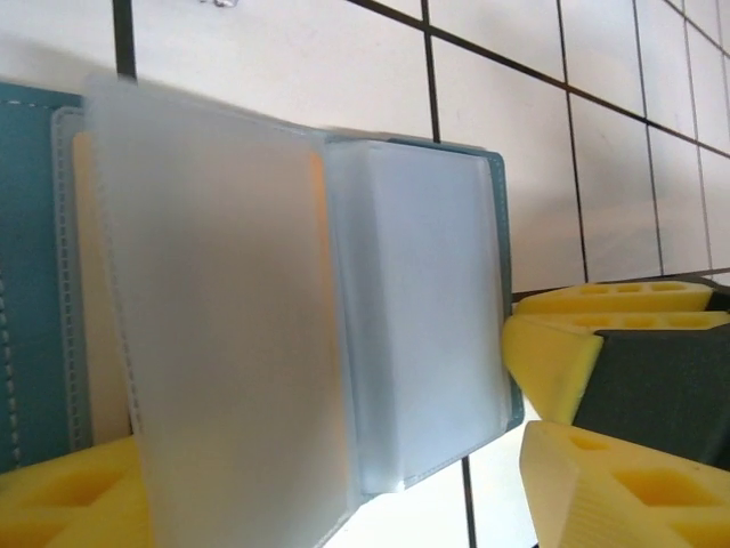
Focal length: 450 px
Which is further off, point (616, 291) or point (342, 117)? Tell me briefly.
Comparing point (616, 291) with point (342, 117), the object at greater depth is point (616, 291).
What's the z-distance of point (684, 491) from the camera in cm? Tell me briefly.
The range from the camera to point (684, 491) is 6.8 cm.
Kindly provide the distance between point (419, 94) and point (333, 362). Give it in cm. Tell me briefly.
Point (419, 94) and point (333, 362) sit about 9.9 cm from each other.
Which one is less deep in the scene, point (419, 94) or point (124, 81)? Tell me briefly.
In the comparison between point (419, 94) and point (124, 81), the closer to the camera is point (124, 81).
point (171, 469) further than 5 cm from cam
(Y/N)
Y
